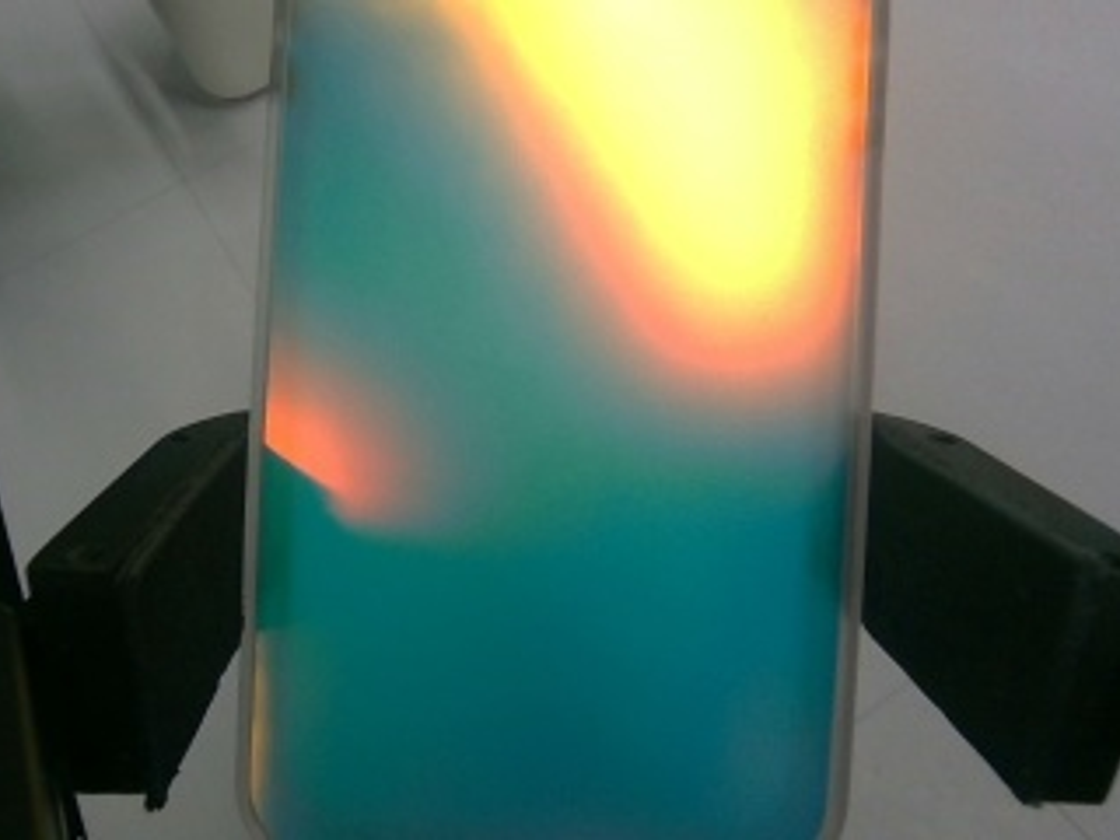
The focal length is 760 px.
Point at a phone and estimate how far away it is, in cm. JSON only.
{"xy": [558, 481], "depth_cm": 7.7}
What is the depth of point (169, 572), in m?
0.07
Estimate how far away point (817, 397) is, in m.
0.08
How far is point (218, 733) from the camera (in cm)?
20.5
